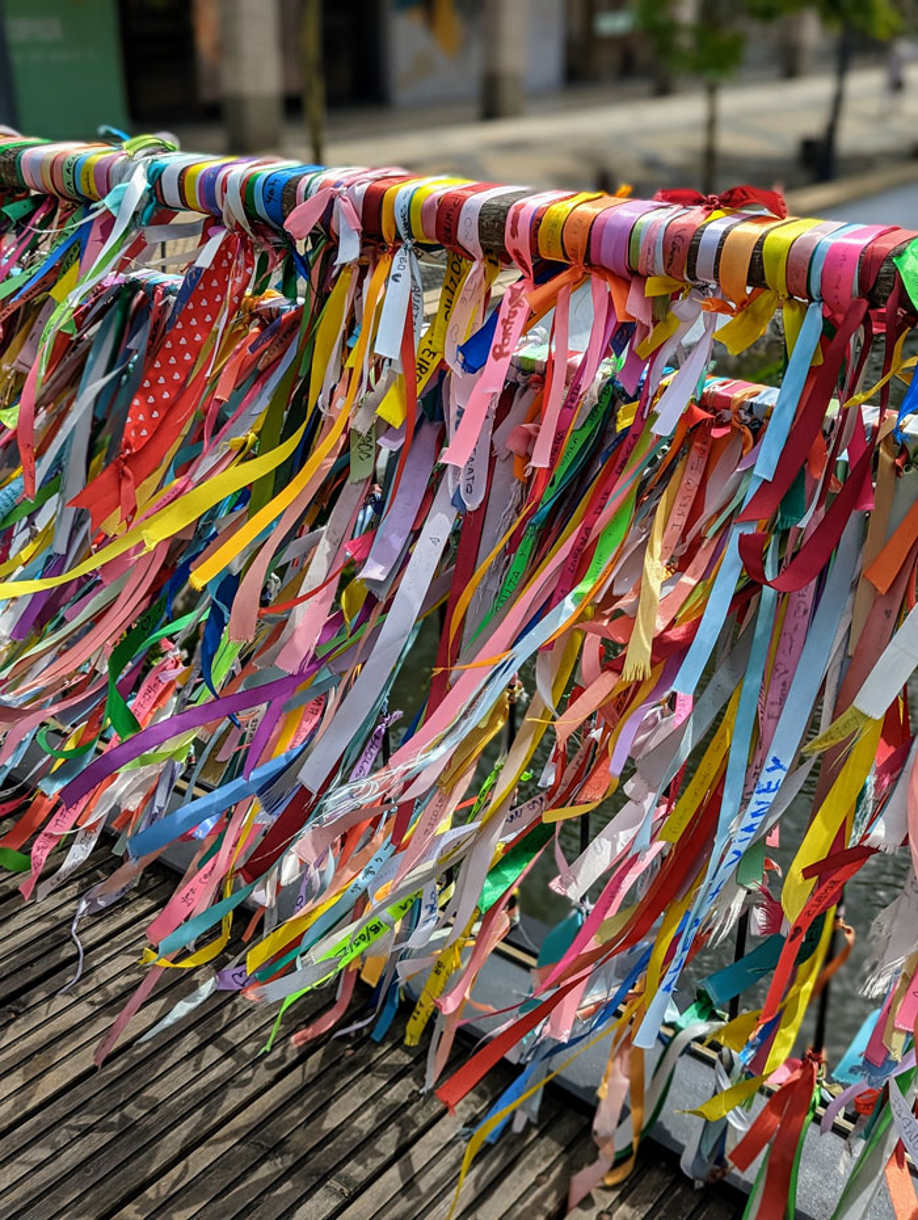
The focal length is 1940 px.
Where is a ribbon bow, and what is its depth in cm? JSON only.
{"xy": [728, 200], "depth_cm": 214.2}
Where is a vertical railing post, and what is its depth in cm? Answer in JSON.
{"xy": [737, 955], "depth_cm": 253.1}
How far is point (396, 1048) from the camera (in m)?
2.679
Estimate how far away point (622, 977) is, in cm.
237.4
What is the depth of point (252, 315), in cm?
262.3
